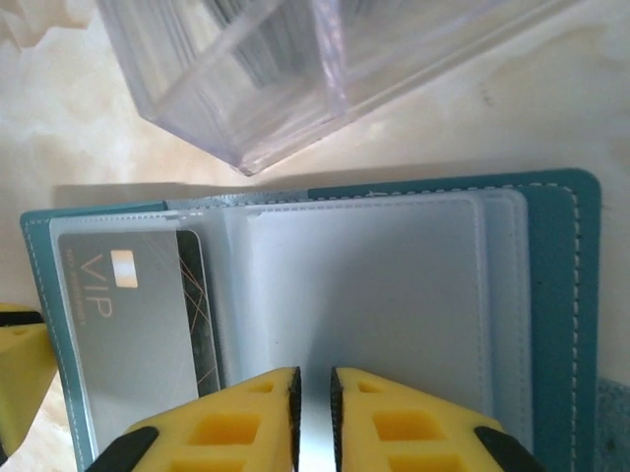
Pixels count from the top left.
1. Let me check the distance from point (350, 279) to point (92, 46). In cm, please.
10.9
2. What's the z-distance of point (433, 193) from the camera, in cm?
7.7
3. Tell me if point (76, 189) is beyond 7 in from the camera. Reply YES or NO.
NO
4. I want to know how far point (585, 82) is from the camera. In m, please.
0.070
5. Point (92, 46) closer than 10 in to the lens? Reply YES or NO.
YES
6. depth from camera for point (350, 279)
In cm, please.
8.5
